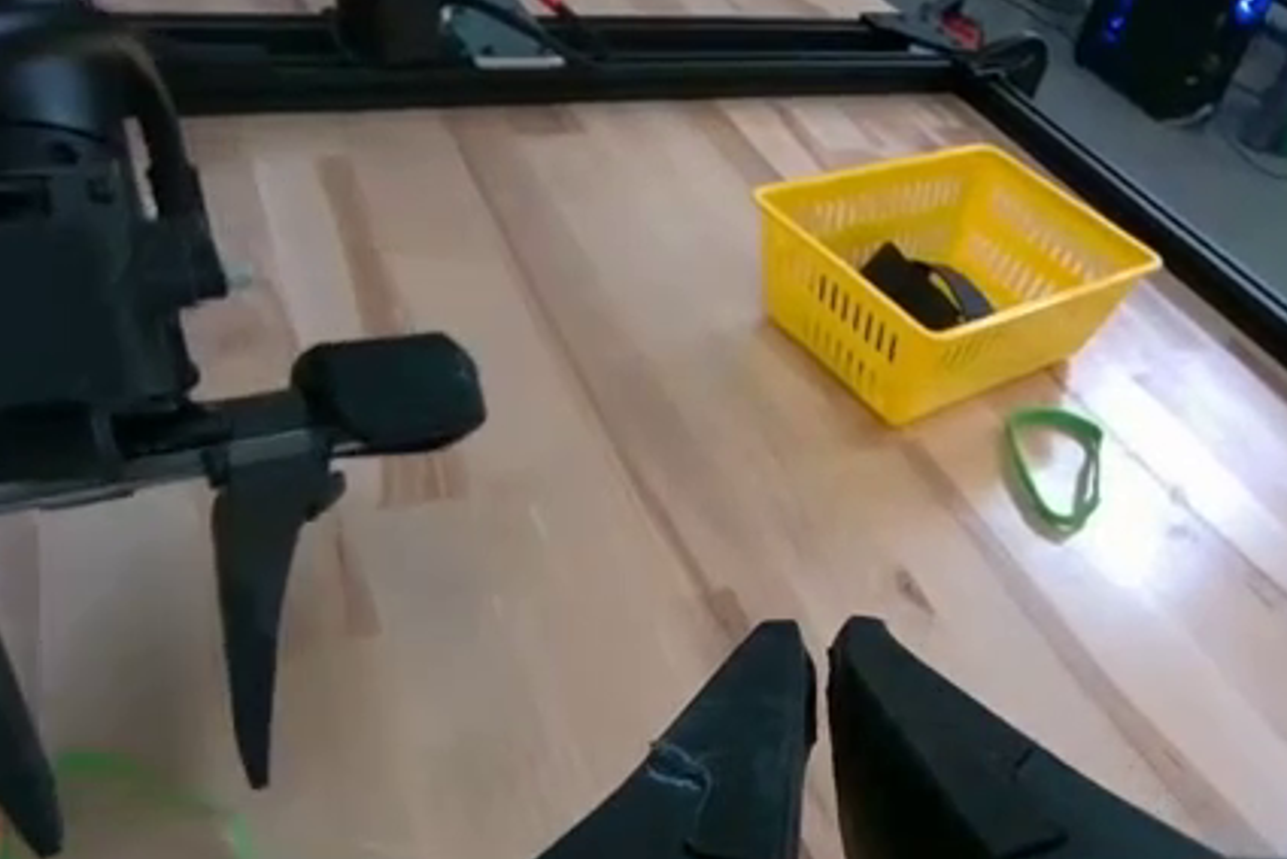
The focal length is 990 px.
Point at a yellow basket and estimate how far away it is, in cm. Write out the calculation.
Pixel: (957, 204)
Endpoints: (773, 317), (1136, 242)
Size in pixels = √((1136 - 773)² + (317 - 242)²) = 371 px
Real size ≈ 16.7 cm
Depth = focal length · real size / size in pixels = 990 · 16.7 / 371 = 44.6 cm
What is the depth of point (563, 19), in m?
0.56
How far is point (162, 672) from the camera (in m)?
0.27
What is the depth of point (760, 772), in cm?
7.0
